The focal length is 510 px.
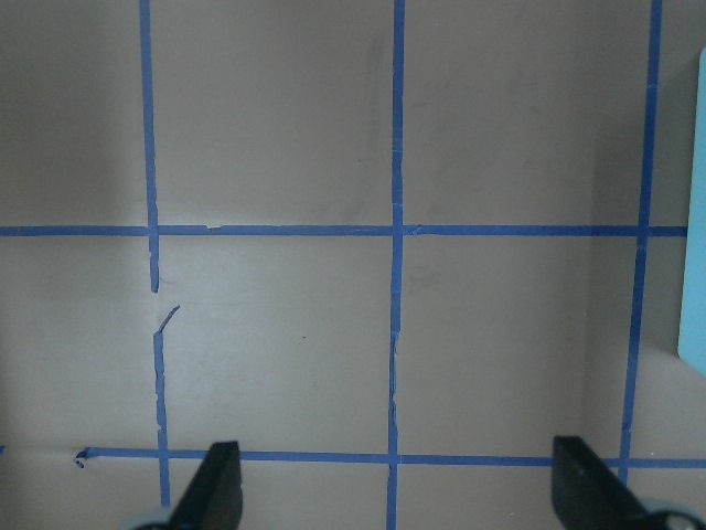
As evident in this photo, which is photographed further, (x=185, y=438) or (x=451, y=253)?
(x=185, y=438)

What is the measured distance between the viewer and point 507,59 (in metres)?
0.483

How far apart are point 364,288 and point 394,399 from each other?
0.120 m

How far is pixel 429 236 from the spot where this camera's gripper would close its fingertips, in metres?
0.364

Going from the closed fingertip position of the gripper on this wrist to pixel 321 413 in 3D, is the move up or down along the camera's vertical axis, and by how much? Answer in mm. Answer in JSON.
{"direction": "down", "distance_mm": 98}

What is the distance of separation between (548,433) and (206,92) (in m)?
0.487

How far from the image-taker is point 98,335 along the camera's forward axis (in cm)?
53.8

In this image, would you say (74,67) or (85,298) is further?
(85,298)

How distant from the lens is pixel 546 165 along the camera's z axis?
49.5 cm

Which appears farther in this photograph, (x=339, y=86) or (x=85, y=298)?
(x=85, y=298)

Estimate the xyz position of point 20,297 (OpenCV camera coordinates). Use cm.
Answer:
(-35.1, 3.4, 53.6)

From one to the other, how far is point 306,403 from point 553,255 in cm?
29.3

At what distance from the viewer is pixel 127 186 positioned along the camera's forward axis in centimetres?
51.5

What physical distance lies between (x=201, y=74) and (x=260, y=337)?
0.266 meters

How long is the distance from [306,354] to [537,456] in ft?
0.866

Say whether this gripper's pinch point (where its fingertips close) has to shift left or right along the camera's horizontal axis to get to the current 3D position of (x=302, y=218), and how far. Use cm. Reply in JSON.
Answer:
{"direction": "left", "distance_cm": 6.4}

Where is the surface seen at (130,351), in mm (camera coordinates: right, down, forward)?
(-236, 91, 539)

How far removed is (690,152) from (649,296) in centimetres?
14.3

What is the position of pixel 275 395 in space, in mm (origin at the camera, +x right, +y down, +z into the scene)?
(-84, 137, 538)

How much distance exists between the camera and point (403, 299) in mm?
519

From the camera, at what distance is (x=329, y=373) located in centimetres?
53.3

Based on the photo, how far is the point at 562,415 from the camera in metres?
0.528

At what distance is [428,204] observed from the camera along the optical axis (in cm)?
50.5

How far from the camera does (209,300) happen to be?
0.528m

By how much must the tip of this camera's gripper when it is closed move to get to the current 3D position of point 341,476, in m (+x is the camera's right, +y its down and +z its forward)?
(-0.027, 0.168, 0.387)
